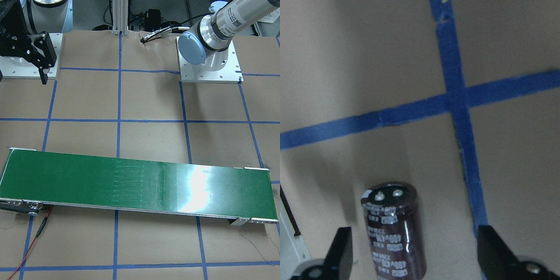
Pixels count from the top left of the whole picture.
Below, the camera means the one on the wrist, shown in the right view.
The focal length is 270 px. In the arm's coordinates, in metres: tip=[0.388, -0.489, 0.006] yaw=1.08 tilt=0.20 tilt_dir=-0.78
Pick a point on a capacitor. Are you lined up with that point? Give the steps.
Capacitor: at (394, 230)
Spot straight below the gripper: (413, 237)
Offset right in the picture ≈ -0.010 m
Offset up in the picture ≈ 0.021 m
Picture right, in the arm's axes = (cos(yaw), sin(yaw)) = (cos(1.08), sin(1.08)) = (0.471, 0.882)
Picture up, in the arm's axes = (-sin(yaw), cos(yaw)) = (-0.882, 0.471)
Move = offset right × picture right + offset up × picture up = -0.010 × (0.471, 0.882) + 0.021 × (-0.882, 0.471) = (-0.023, 0.001) m
Target = tip + move = (0.388, -0.489) + (-0.023, 0.001) = (0.365, -0.488) m
Distance to move = √((-0.023)² + 0.001²) = 0.023 m
Lined up (within 0.02 m)? 0.023 ≥ 0.02, so no
